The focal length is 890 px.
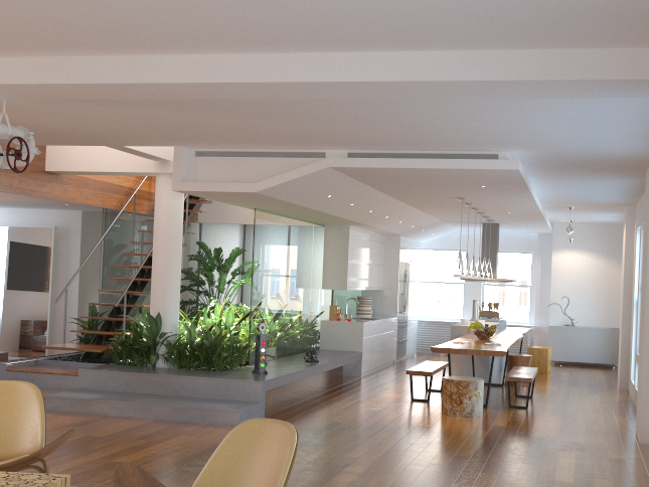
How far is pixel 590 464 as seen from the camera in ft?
23.9

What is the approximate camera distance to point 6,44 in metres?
5.59

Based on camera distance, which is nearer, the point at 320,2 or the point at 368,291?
the point at 320,2

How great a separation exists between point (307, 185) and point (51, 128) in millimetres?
2491

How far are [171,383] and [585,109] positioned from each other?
536 centimetres

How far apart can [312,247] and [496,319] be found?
12.8 ft

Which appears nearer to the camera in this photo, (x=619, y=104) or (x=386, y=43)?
(x=386, y=43)

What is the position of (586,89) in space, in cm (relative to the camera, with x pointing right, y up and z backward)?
(152, 90, -513)

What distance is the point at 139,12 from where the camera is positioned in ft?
15.5

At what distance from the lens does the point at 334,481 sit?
6.39 meters

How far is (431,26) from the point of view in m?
4.66

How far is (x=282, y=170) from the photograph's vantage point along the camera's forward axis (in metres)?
8.84

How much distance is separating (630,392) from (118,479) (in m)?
9.68

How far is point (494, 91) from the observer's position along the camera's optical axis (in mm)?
5315

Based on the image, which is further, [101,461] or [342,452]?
[342,452]

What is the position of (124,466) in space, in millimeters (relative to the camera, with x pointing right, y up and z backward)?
(-961, -1074, -4333)

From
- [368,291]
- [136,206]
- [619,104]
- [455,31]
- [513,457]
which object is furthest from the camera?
[368,291]

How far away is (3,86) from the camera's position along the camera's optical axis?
19.7 feet

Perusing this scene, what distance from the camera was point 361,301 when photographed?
15150 millimetres

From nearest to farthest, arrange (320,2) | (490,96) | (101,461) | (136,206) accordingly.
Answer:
(320,2) < (490,96) < (101,461) < (136,206)

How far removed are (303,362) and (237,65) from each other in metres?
6.41

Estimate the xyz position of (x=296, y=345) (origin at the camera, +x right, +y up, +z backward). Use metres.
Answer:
(-0.39, -1.43, -12.48)

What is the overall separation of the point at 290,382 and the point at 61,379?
8.10ft
